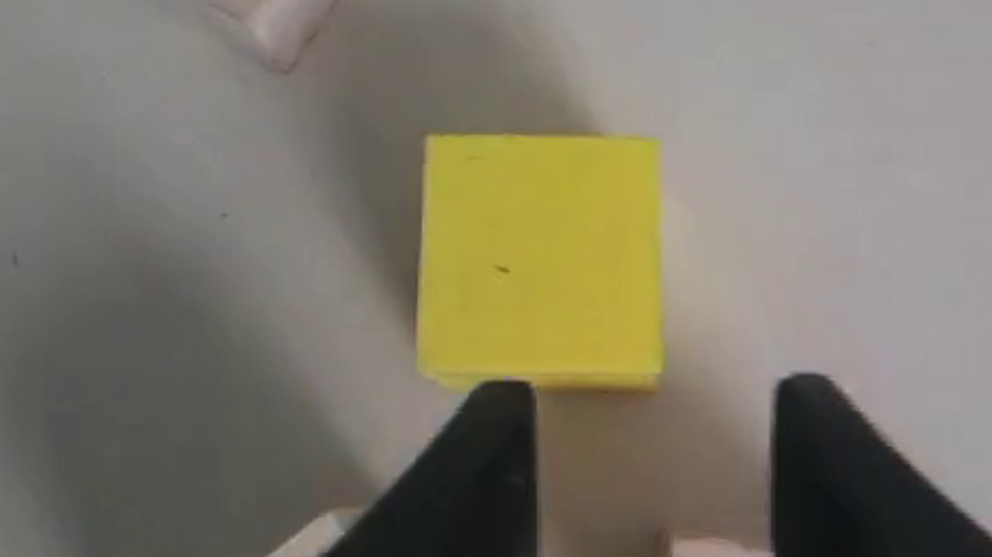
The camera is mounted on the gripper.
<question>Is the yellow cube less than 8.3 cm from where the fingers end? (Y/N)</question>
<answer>N</answer>
